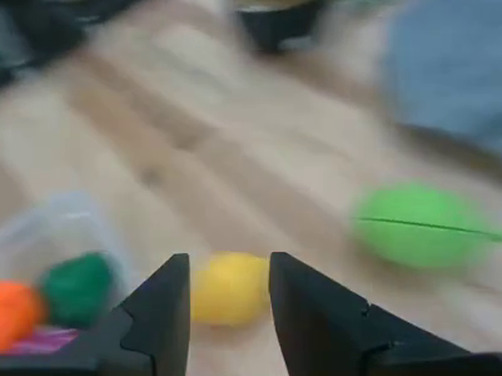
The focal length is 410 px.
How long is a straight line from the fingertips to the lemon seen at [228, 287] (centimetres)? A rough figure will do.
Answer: 14 cm
